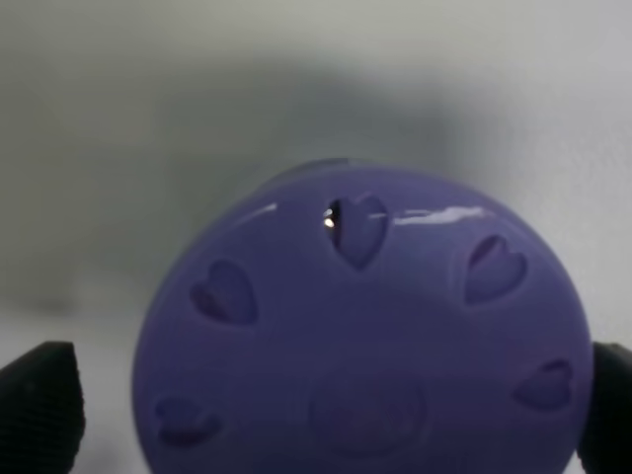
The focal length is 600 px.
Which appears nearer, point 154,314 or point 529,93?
point 154,314

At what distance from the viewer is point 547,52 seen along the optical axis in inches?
5.57

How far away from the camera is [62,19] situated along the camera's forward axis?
5.22 inches

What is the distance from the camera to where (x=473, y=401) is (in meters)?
0.094

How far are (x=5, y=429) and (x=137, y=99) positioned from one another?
0.076 metres

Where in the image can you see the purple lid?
[365, 336]

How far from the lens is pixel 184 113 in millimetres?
139

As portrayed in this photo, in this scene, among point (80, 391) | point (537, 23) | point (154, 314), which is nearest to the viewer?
point (154, 314)

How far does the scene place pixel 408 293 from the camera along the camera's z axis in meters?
0.089

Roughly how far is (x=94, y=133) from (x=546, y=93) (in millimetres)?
106

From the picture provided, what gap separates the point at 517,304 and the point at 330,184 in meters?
0.034

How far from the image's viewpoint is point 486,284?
0.090 metres

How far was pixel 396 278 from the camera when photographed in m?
0.088

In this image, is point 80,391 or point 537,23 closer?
point 80,391

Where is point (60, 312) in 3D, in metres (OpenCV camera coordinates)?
(-0.062, 0.018, 0.146)

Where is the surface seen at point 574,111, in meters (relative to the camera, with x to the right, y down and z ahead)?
(0.061, -0.030, 0.145)

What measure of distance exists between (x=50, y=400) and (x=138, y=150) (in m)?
0.059

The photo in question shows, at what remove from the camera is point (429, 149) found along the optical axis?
0.144m
